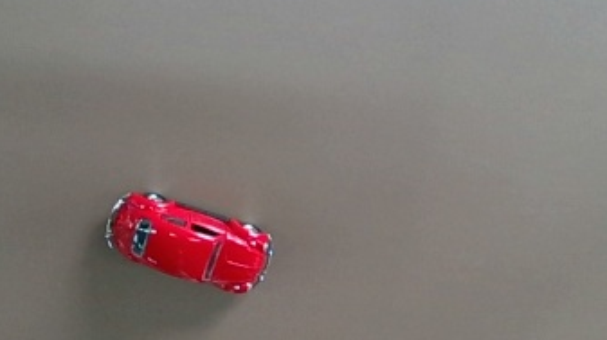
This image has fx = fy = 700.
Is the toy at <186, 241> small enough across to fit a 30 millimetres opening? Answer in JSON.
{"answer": false}

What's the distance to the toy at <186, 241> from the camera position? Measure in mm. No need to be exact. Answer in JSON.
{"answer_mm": 453}

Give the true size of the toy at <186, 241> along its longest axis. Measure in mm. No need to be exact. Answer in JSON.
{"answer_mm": 109}

